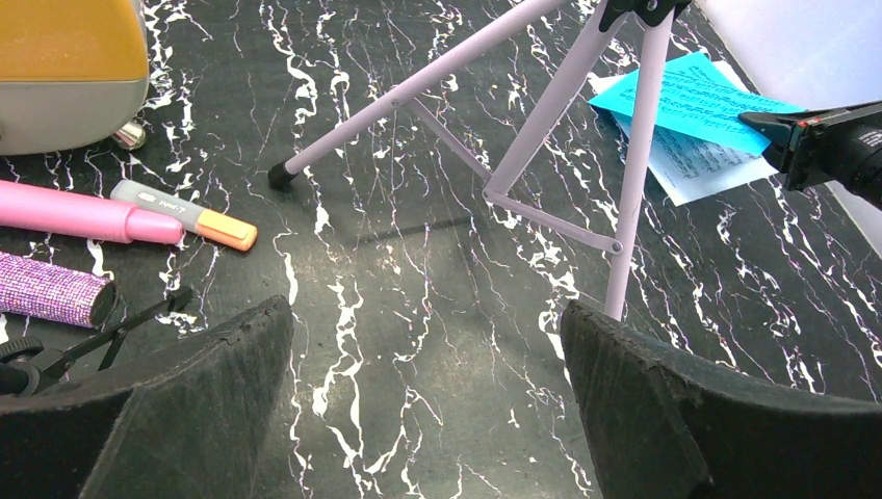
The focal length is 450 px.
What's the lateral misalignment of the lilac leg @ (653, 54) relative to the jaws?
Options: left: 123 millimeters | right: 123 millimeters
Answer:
right: 123 millimeters
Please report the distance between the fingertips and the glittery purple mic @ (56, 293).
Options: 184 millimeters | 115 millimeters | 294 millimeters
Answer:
294 millimeters
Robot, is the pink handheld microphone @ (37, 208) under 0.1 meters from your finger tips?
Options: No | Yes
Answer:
No
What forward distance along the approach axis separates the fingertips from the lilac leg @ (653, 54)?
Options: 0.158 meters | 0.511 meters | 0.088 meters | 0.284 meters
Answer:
0.158 meters
